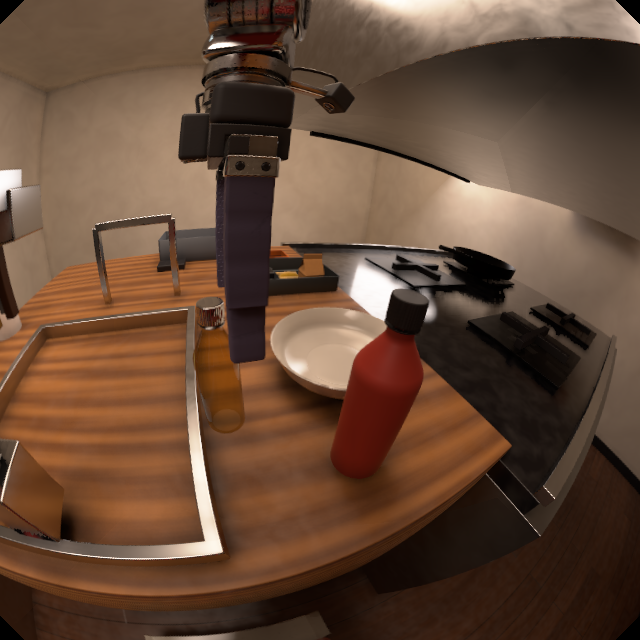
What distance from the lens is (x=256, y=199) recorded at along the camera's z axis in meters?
0.121

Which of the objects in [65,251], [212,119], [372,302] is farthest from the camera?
[65,251]

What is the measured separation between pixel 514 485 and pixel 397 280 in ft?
2.519

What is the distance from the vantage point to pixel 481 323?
0.646 meters

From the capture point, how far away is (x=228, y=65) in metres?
0.106

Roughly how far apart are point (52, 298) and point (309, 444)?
824 mm

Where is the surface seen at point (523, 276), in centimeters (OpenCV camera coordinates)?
(178.2, -38.1, 179.6)

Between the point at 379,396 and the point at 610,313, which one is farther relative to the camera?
the point at 610,313

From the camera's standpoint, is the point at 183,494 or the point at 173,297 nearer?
the point at 183,494

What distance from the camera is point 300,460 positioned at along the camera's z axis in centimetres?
26.0

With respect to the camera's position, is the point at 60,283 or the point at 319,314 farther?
the point at 60,283

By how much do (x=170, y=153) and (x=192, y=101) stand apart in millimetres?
709

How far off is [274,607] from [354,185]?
14.011ft

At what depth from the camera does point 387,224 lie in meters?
3.449

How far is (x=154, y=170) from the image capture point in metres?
2.340

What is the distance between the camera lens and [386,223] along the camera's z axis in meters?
3.466

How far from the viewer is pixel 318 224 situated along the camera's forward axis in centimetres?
358.4

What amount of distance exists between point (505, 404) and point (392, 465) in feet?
0.943

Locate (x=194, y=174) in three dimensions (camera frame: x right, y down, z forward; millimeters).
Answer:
(-1517, -1759, 2586)

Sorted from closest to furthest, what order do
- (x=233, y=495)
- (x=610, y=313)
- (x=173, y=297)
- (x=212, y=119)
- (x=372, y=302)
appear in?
(x=212, y=119)
(x=233, y=495)
(x=173, y=297)
(x=372, y=302)
(x=610, y=313)

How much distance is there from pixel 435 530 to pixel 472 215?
267.4 cm

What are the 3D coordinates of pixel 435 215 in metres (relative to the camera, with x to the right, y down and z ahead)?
(1.321, -1.195, 2.641)

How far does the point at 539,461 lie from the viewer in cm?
26.5
